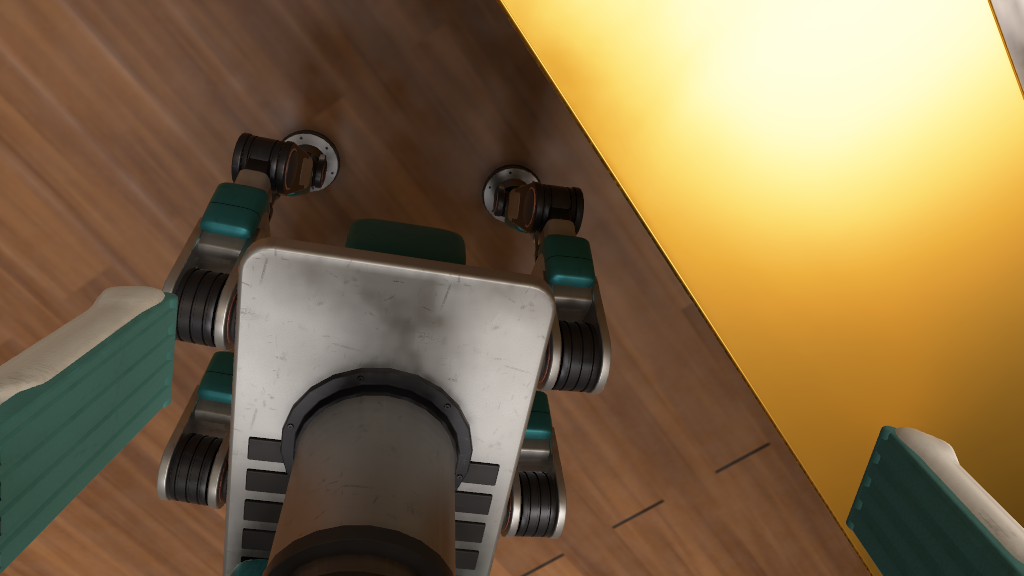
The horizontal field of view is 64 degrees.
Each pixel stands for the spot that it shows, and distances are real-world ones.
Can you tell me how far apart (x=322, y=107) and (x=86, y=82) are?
0.341 metres

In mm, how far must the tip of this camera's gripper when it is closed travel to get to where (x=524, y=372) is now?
663

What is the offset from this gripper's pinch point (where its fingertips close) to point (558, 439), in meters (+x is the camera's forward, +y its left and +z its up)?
(1.400, -0.086, -0.264)

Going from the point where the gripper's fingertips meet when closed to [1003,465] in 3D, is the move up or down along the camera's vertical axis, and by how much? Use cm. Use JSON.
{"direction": "down", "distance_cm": 5.6}

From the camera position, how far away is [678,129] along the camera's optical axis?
293mm

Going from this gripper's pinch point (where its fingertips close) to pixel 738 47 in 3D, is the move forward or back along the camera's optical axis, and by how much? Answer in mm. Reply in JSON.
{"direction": "forward", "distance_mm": 110}

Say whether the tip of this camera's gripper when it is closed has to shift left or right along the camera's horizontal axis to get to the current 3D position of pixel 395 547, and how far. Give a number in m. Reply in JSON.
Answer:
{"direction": "left", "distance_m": 0.093}

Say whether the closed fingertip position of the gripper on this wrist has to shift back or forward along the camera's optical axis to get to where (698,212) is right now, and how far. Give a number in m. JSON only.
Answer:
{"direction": "forward", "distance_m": 0.138}

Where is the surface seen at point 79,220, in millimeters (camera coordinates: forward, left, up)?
(1305, 687, 107)

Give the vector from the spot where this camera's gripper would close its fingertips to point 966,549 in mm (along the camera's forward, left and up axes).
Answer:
(-34, -73, -18)

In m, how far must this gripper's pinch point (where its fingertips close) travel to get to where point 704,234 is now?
0.165

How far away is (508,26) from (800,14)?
986 millimetres

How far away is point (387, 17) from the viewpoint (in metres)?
1.195

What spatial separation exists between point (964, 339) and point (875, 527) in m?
0.214

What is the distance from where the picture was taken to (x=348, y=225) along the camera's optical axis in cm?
134.0

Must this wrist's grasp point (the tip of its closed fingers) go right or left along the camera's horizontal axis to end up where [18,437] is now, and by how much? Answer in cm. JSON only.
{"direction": "left", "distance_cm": 7.1}

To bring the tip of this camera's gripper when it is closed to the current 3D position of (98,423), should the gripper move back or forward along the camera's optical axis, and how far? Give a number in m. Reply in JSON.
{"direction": "back", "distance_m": 0.033}

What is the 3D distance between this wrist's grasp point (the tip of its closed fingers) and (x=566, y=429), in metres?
1.415

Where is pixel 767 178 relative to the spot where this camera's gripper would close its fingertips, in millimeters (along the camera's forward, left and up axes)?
(133, -92, 66)

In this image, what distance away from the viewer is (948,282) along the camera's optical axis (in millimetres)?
330
